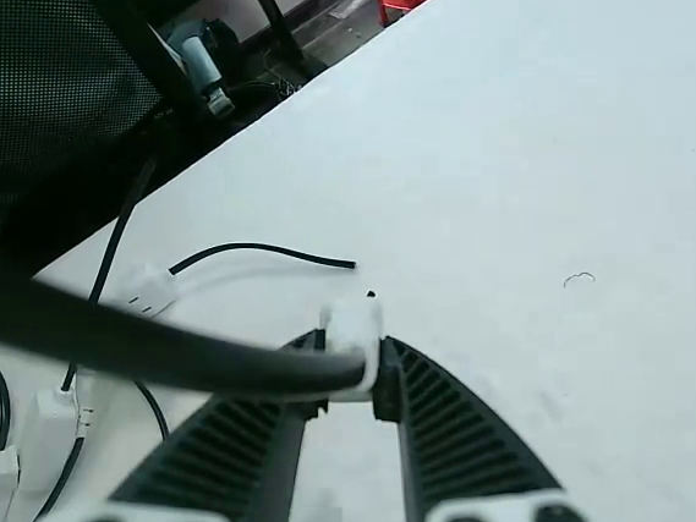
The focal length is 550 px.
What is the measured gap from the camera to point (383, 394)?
115mm

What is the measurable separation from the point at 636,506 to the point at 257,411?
6.50 inches

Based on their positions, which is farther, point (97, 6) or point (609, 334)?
point (97, 6)

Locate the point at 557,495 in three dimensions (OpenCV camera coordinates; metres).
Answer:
(0.031, 0.034, 0.079)

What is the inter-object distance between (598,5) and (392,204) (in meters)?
0.191

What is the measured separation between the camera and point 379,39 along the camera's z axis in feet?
1.450

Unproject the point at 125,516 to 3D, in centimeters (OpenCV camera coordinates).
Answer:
(-3.0, 3.5, 7.6)

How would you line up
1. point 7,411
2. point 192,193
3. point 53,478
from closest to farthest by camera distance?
1. point 53,478
2. point 7,411
3. point 192,193

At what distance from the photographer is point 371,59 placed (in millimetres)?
431

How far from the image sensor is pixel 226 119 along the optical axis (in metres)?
0.705

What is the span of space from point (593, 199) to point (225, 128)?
1.697 ft

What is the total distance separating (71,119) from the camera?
59.5cm

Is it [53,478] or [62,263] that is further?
[62,263]

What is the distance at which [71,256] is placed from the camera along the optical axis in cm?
44.2

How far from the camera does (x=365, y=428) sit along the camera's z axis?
25.7cm

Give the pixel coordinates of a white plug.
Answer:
(344, 318)

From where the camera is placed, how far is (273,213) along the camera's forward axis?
37.6cm

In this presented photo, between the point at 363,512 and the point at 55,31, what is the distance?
54.1cm
